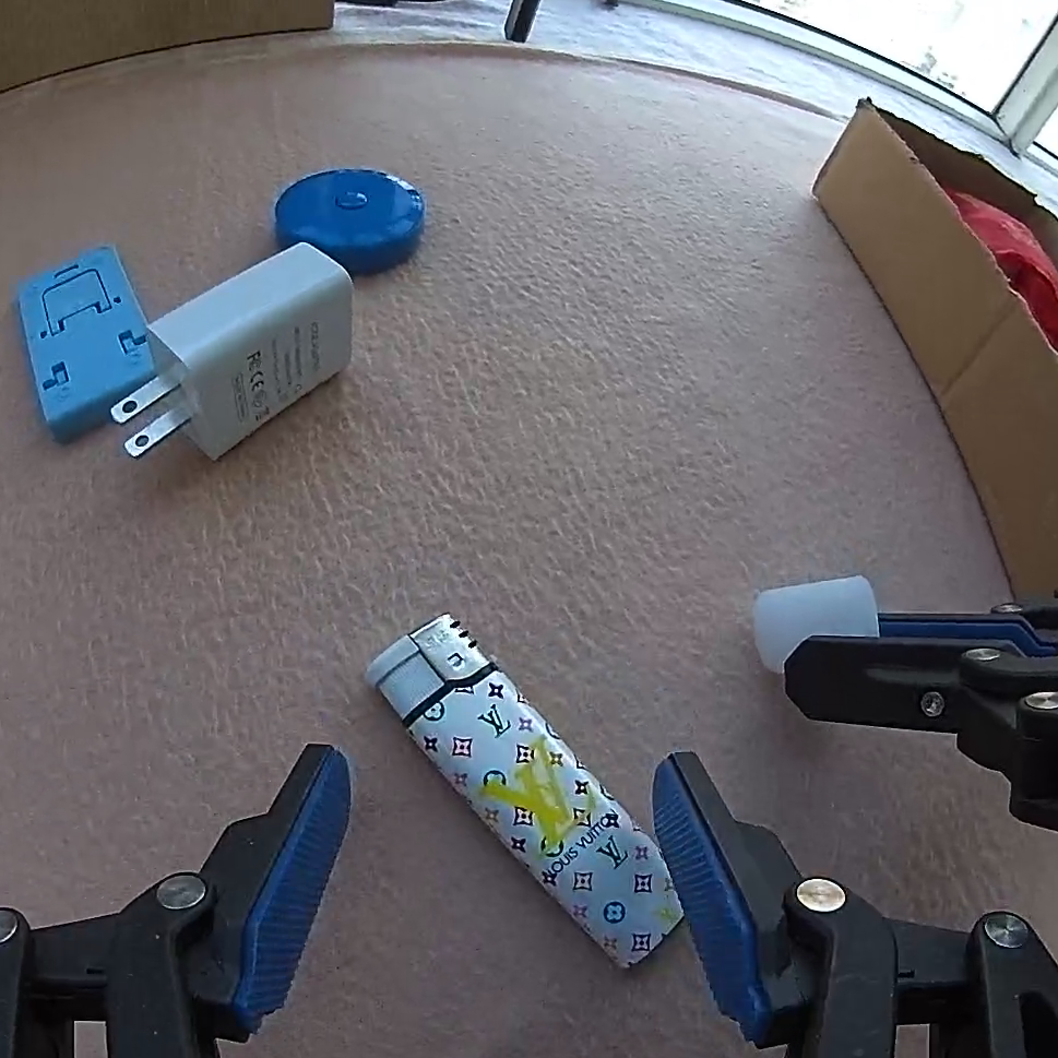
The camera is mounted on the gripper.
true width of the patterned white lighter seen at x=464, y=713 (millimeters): 22
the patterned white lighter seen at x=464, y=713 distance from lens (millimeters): 130
